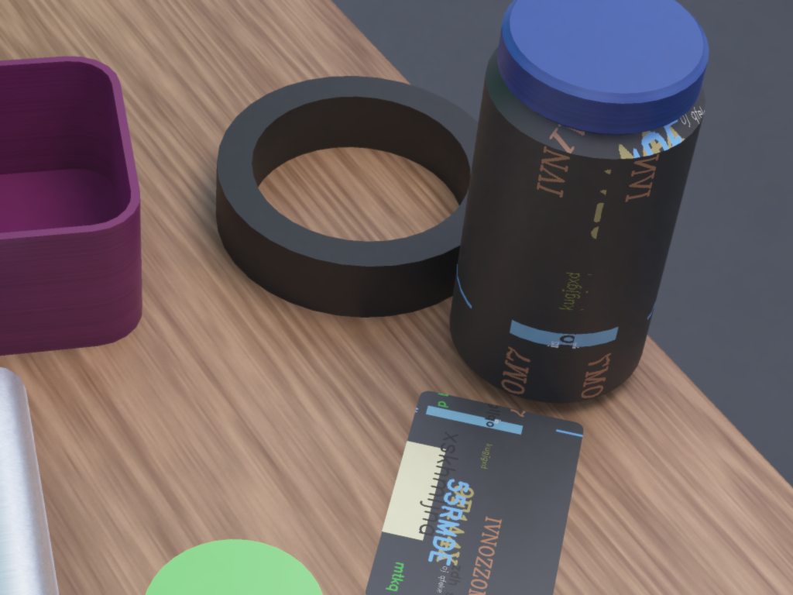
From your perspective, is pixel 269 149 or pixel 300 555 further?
pixel 269 149

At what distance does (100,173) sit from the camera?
2.171 ft

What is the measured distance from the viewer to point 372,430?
591 millimetres

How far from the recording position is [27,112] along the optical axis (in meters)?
0.640

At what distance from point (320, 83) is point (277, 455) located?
158mm

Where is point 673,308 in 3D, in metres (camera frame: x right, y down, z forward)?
(0.233, 0.009, 1.566)

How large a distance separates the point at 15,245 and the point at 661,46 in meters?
0.203

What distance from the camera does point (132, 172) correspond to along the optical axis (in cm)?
59.2

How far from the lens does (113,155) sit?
25.42 inches

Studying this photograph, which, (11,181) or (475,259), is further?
(11,181)

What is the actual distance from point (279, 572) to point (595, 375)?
295mm

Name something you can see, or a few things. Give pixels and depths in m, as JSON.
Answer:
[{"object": "jar", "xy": [575, 192], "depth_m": 0.535}]

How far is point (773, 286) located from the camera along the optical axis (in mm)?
1596

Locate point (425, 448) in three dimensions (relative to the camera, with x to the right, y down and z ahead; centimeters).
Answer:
(0.9, 4.8, 58.7)

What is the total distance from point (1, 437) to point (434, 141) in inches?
8.13

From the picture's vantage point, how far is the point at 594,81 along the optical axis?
51.7 cm

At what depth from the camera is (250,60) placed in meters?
0.720

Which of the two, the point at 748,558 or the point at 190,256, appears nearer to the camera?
the point at 748,558
